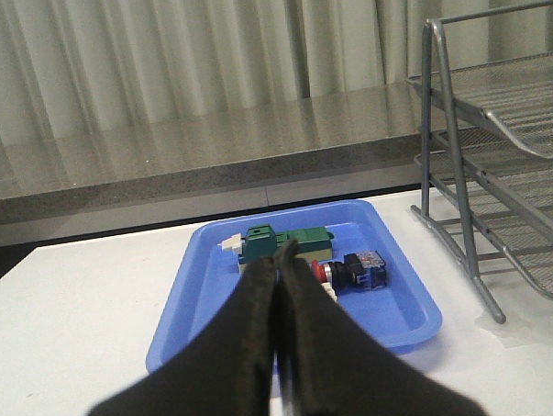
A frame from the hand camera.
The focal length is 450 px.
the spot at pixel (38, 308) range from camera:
0.59 meters
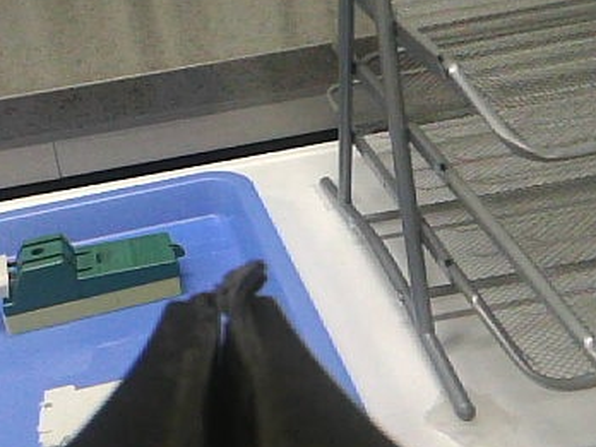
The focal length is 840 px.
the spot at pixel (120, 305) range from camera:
0.56 meters
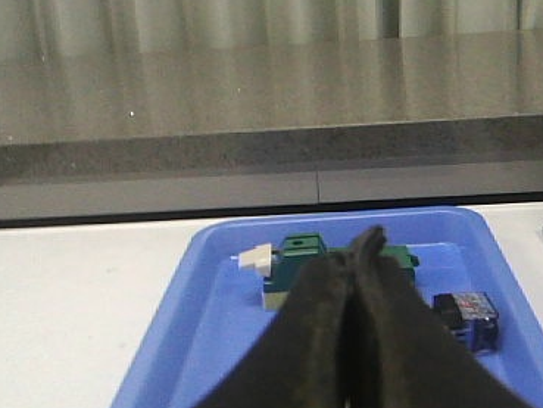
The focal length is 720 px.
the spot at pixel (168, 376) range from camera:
0.49 meters
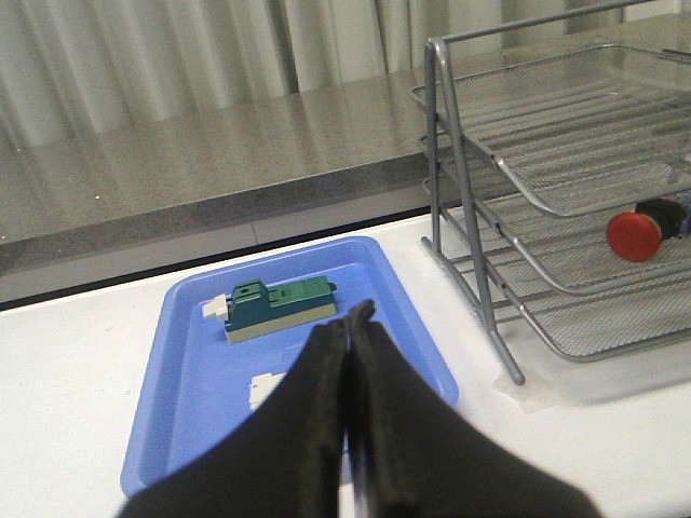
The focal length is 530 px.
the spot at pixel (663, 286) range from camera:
0.50 meters
